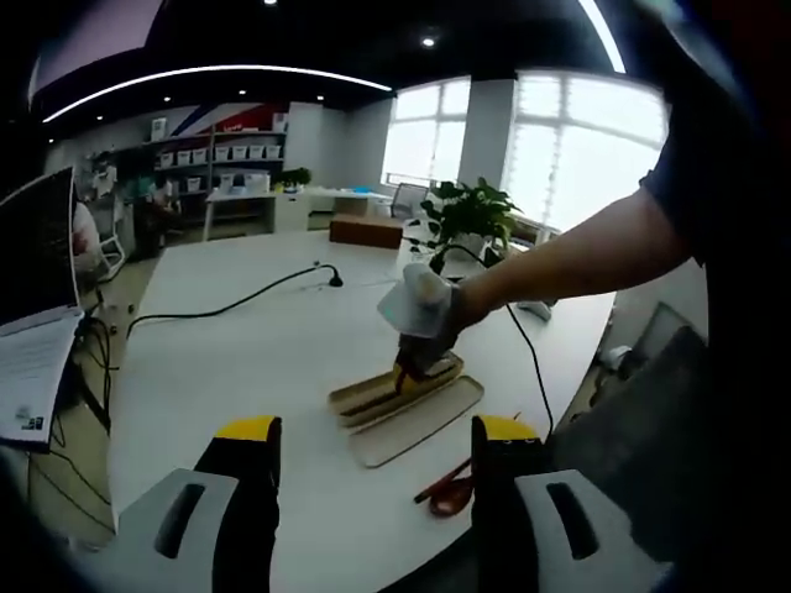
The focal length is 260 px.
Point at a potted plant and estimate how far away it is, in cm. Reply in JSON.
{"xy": [471, 216], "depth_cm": 99.6}
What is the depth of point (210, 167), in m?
3.741
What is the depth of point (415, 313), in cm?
26.3
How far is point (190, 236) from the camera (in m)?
3.417
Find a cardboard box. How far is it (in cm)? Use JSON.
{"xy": [372, 231], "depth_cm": 103.6}
